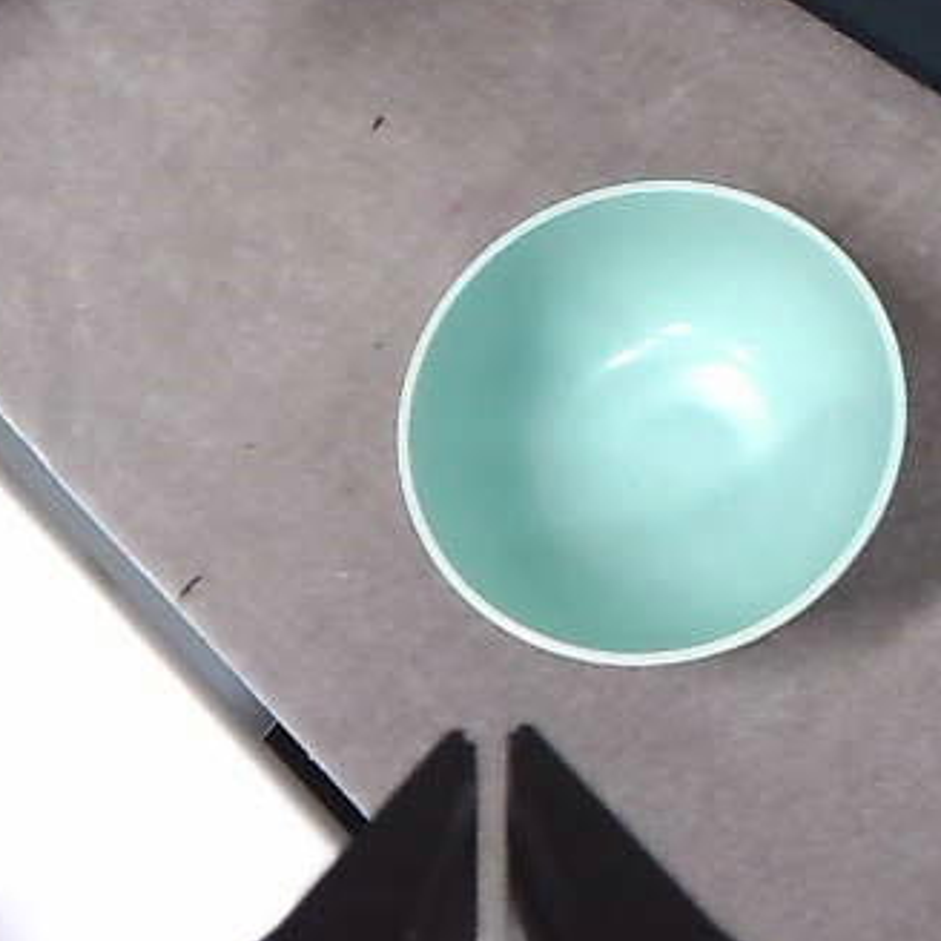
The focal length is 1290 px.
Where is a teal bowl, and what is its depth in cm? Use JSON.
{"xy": [655, 405], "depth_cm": 35.3}
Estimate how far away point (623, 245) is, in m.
0.332
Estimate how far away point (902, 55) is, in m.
0.364
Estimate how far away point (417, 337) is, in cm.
39.0
